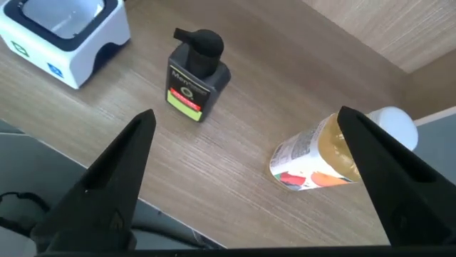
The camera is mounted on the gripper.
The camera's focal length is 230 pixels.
(1) In image pixel coordinates, with x growing rightward, does the dark bottle at <198, 77> have a larger x value than the yellow bottle at <312, 163>?
Solution: No.
(2) If the robot grabbed at the view's centre and missed the yellow bottle at <312, 163>, which way should the next attempt move, right or left?
Solution: Right.
